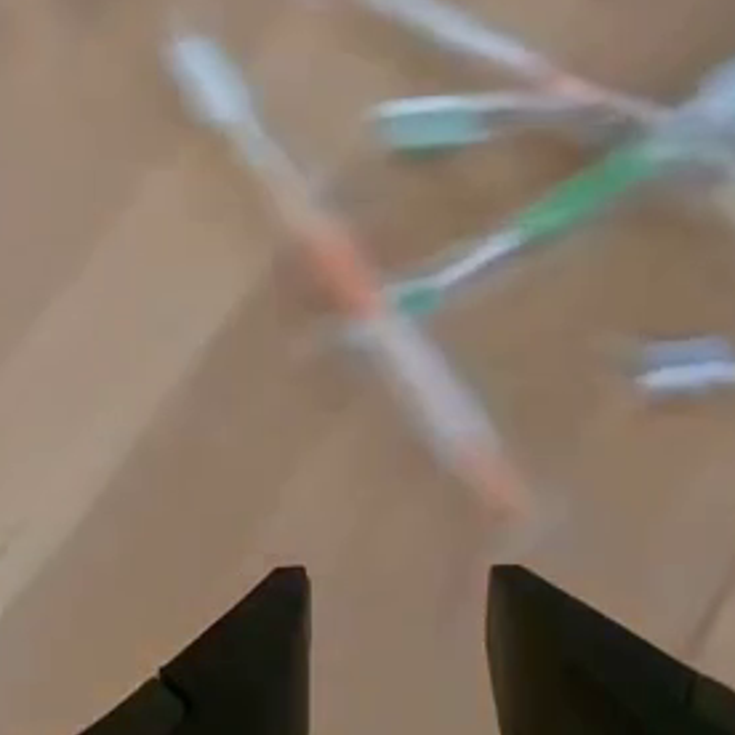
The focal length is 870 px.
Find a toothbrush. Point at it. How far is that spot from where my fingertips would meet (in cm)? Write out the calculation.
Where the fingertips would meet: pixel (393, 596), depth ≈ 11.0 cm
Toothbrush: pixel (446, 408), depth ≈ 28.2 cm
Forward = object depth - fingertip depth = 28.2 - 11.0 = 17.2 cm
Right of the fingertips ≈ 3.3 cm
Down from the fingertips ≈ -3.1 cm
Distance = √(forward² + right² + down²) = √(17.2² + 3.3² + (-3.1)²) = 17.8 cm
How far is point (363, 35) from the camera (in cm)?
29.1
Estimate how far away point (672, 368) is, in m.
0.292
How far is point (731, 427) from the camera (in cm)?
29.5
